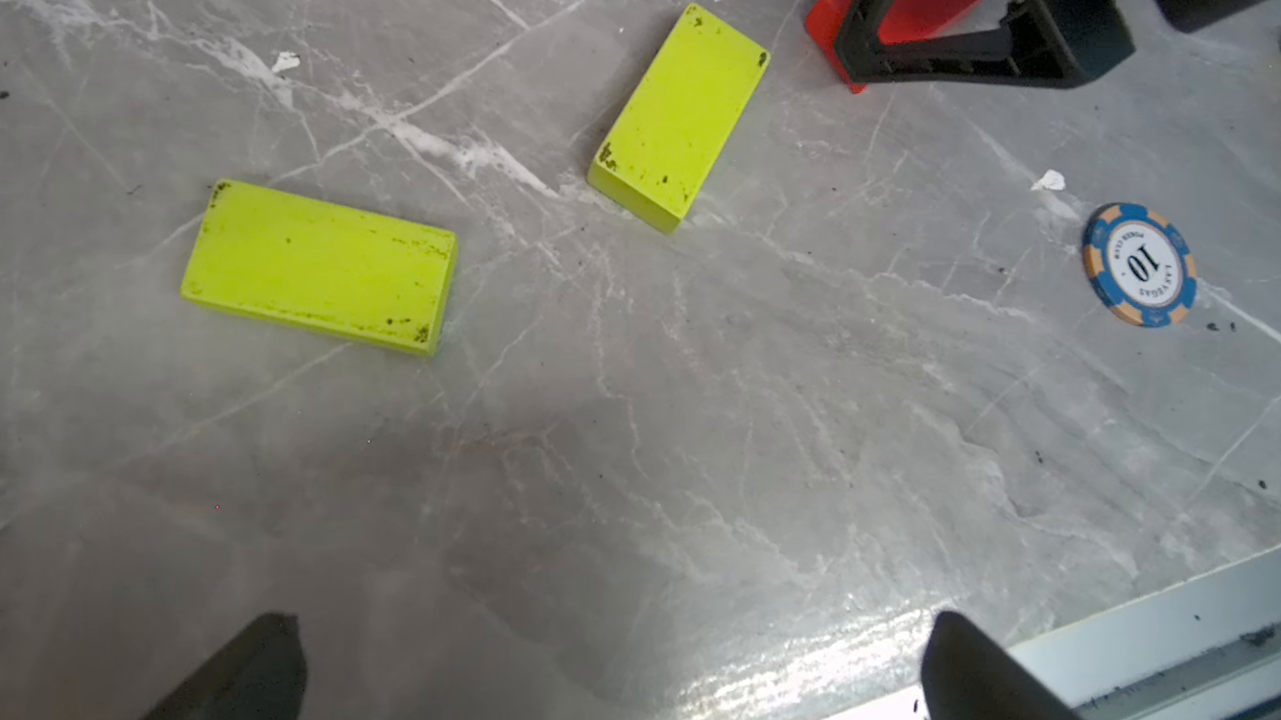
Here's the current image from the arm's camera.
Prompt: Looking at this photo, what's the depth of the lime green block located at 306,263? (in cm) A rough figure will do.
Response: The lime green block located at 306,263 sits about 16 centimeters away.

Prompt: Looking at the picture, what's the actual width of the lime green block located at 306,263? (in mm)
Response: Maybe 30 millimeters.

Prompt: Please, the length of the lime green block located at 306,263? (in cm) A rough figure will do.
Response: close to 6 centimeters

